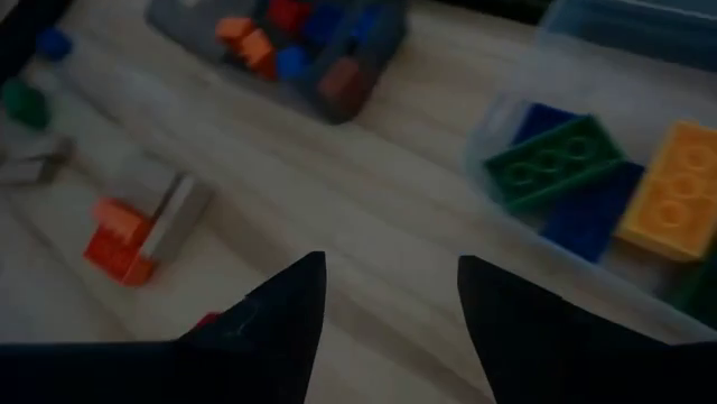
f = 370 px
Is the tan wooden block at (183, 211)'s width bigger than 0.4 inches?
Yes.
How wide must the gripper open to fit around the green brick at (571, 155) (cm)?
Somewhere near 3.3 centimetres.
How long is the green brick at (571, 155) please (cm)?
About 6.1 centimetres, I think.
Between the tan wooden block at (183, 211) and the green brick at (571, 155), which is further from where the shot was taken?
The tan wooden block lies farther out.
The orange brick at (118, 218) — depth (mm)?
Estimated at 318 millimetres.
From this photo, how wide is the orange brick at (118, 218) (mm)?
Looks like 24 millimetres.
